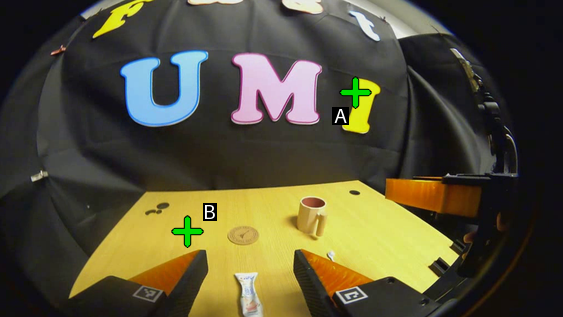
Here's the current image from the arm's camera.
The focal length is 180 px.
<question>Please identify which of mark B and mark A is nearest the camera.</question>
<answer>mark B</answer>
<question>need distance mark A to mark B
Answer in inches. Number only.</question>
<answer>36.4</answer>
